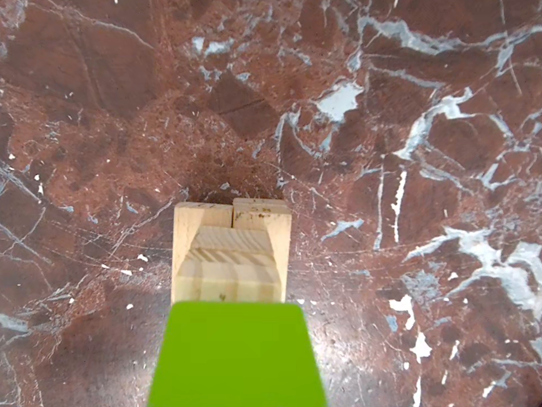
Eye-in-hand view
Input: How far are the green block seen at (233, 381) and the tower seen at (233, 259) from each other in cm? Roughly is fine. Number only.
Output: 5
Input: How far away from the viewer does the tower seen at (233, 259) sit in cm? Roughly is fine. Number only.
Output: 11
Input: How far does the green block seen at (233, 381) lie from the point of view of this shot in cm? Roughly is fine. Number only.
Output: 7
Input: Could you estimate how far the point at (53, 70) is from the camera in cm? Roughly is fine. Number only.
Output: 17
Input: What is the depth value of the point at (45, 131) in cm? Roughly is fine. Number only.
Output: 17
